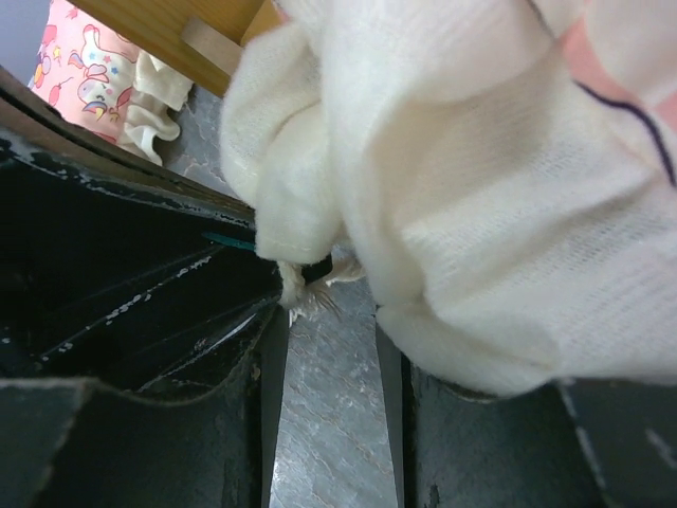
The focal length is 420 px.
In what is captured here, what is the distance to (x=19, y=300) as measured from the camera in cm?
8.8

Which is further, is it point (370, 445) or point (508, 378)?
point (370, 445)

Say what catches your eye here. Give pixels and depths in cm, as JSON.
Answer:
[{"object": "frill", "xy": [476, 191], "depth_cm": 5.9}]

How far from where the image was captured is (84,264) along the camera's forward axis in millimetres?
94

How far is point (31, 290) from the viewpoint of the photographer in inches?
3.58

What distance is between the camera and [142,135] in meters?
0.29

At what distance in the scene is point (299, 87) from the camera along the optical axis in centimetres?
8.6

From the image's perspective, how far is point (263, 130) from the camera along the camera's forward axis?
9.3 centimetres

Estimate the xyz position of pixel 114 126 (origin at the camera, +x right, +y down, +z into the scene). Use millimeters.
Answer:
(-154, -89, 285)

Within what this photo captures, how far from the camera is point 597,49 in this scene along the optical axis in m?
0.05

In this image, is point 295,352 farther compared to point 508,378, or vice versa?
point 295,352

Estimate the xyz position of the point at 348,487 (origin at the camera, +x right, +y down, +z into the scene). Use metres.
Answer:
(0.006, 0.109, 0.192)

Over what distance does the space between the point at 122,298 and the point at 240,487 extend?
5.4 centimetres

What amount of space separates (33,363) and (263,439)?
2.06 inches

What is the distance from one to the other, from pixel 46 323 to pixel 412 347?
3.21 inches

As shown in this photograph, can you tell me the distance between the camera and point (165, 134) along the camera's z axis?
11.65 inches

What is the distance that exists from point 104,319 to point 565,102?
102 mm

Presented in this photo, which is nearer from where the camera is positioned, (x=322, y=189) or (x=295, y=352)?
(x=322, y=189)
